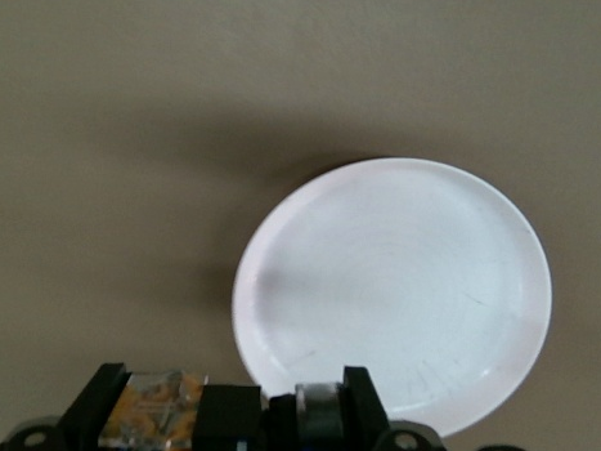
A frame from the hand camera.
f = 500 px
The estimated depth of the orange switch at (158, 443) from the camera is twelve centimetres.
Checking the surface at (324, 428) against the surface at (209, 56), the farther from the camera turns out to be the surface at (209, 56).
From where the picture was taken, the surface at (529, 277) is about thirty centimetres away.
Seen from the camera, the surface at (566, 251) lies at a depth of thirty-one centimetres.
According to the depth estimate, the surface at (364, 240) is thirty-one centimetres from the camera.
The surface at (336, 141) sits twenty-nine centimetres from the camera.
